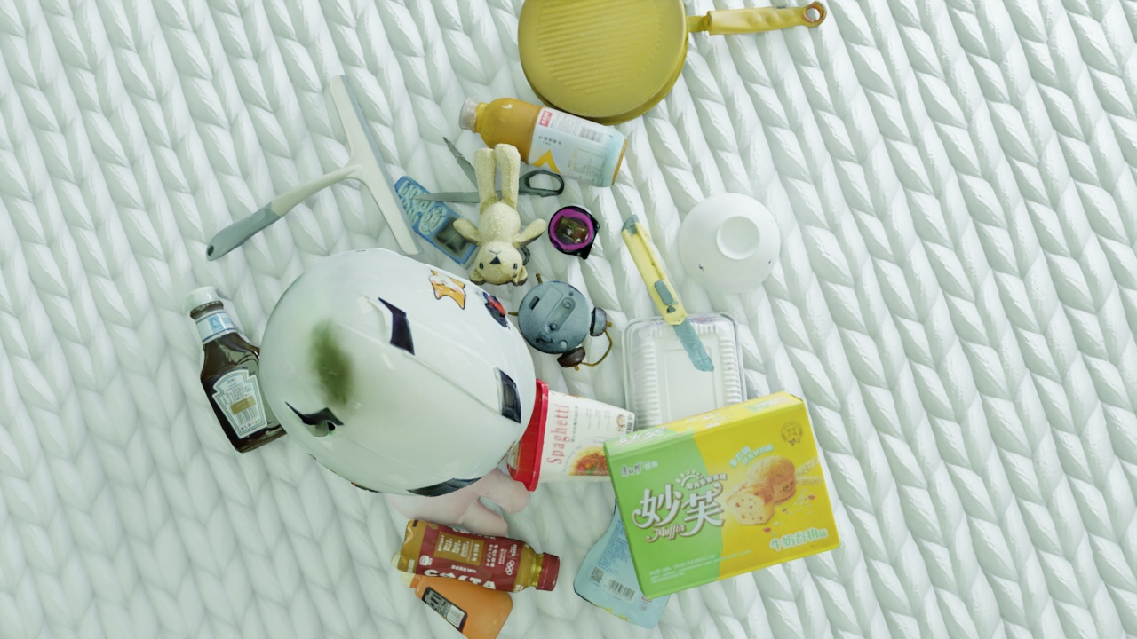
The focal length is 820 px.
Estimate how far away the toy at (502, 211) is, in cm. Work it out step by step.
Edges: (479, 149), (521, 285)
True span across the line of sight ≈ 15.8 cm
Span in the image = √((521 − 479)² + (285 − 149)²) = 142 px
Depth = focal length × true span / span in the image = 820 × 15.8 / 142 = 91.2 cm
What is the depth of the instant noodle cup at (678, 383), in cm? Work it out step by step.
Edges: (624, 370), (743, 370)
True span across the line of sight ≈ 13.3 cm
Span in the image = 743 − 624 = 119 px
Depth = focal length × true span / span in the image = 820 × 13.3 / 119 = 91.6 cm
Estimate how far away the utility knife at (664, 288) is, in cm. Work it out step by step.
Edges: (627, 219), (702, 371)
True span across the line of sight ≈ 18.9 cm
Span in the image = √((702 − 627)² + (371 − 219)²) = 169 px
Depth = focal length × true span / span in the image = 820 × 18.9 / 169 = 91.7 cm
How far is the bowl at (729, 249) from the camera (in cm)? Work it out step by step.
Edges: (677, 243), (781, 243)
True span across the line of sight ≈ 11.7 cm
Span in the image = 781 − 677 = 104 px
Depth = focal length × true span / span in the image = 820 × 11.7 / 104 = 92.2 cm
